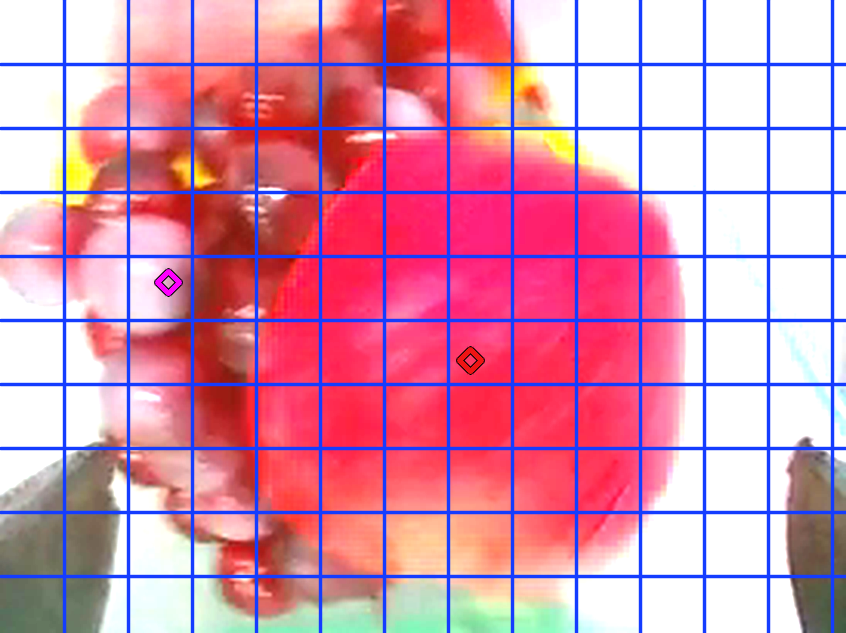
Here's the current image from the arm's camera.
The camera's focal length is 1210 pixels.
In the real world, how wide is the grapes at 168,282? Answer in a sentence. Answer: Measured across, the grapes at 168,282 comes to 18 millimetres.
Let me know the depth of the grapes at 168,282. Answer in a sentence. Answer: The grapes at 168,282 lies at roughly 191 millimetres from the camera.
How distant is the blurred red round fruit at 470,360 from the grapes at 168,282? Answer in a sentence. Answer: Measured in 3D, the distance from the grapes at 168,282 to the blurred red round fruit at 470,360 is 57 millimetres.
